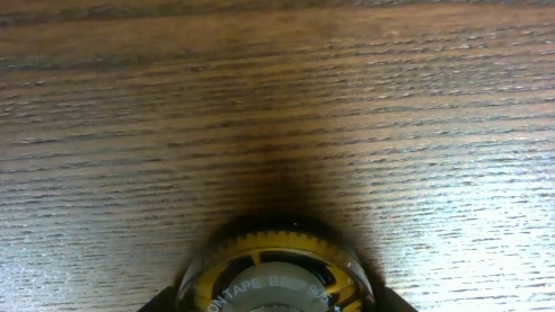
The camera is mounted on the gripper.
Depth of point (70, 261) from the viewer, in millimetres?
92 millimetres, roughly.
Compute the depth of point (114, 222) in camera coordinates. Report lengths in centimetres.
I'd estimate 8.8 centimetres.
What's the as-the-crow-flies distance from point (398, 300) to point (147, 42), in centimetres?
7.8 centimetres
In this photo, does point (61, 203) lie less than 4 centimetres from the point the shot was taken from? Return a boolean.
false
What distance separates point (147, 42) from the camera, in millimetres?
It's roughly 76 millimetres from the lens.
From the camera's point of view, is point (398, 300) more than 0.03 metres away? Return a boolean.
true
